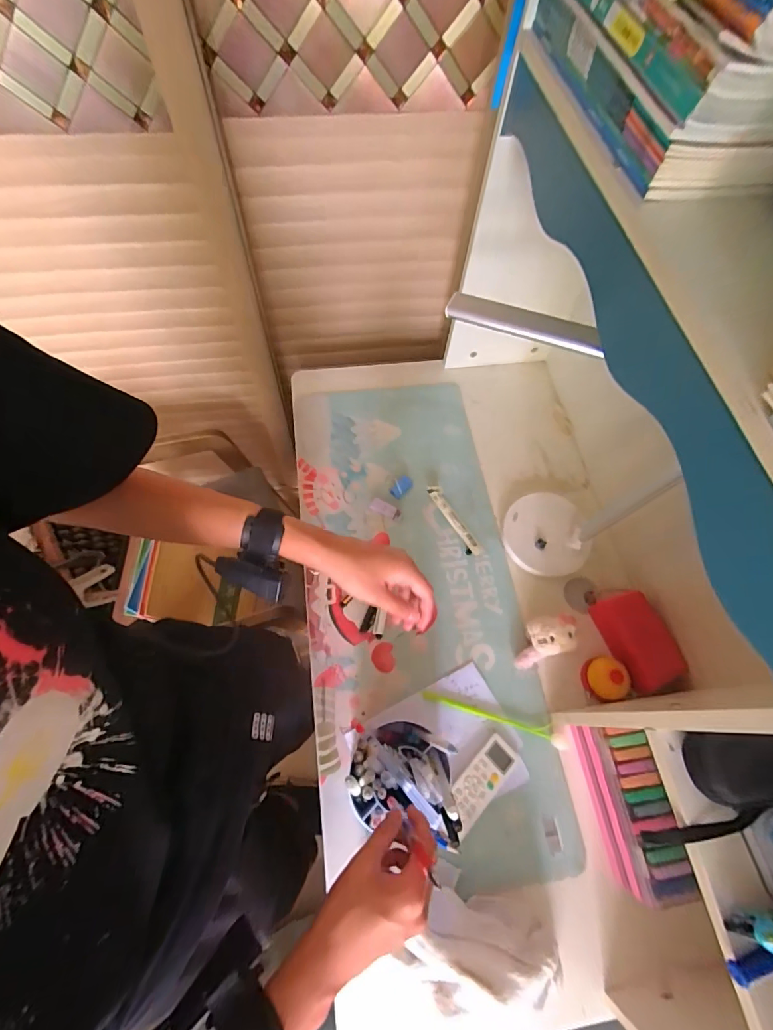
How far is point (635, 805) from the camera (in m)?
0.517
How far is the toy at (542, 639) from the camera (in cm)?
63.4
